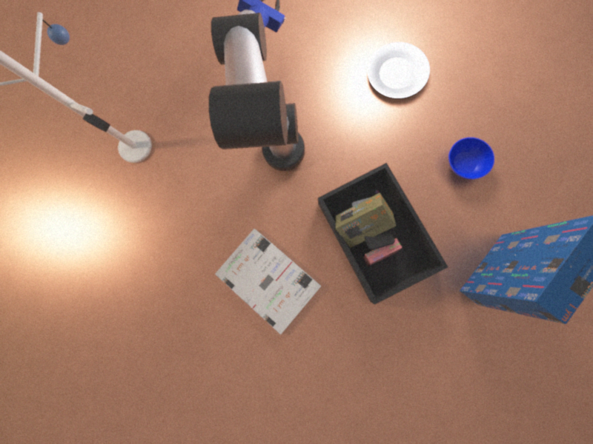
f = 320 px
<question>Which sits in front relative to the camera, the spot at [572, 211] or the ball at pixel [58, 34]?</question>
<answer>the ball at pixel [58, 34]</answer>
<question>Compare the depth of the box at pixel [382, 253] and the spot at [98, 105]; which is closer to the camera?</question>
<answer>the box at pixel [382, 253]</answer>
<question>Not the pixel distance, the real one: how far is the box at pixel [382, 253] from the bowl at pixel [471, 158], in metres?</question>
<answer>0.377 m</answer>
